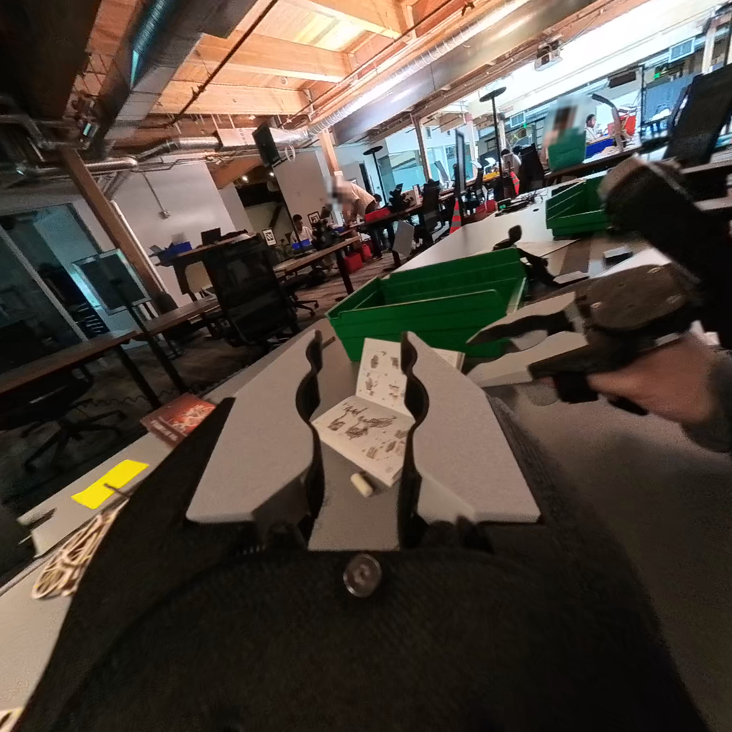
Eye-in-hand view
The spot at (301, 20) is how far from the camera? The distance from the camera to the spot at (301, 20) is 4210 mm.
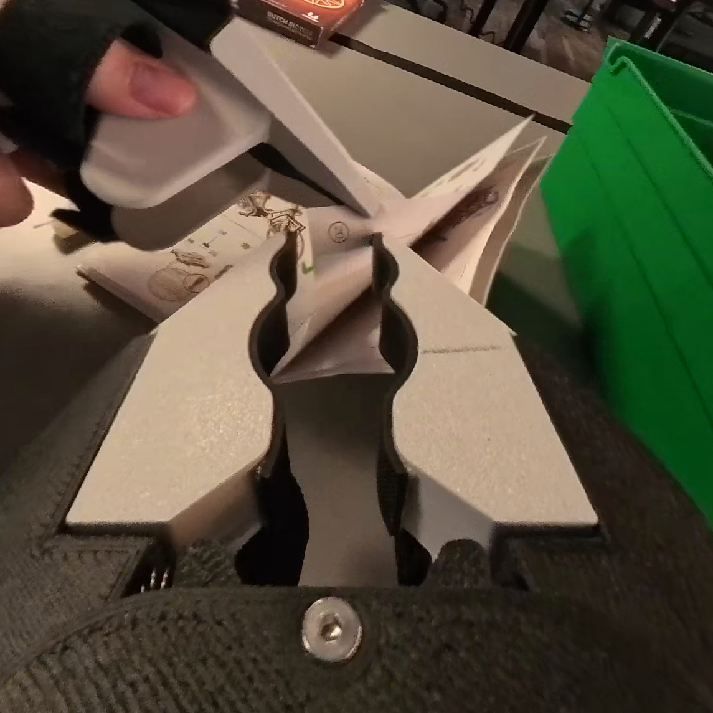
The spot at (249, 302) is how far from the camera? The distance from the camera to the spot at (249, 302) is 103 mm.
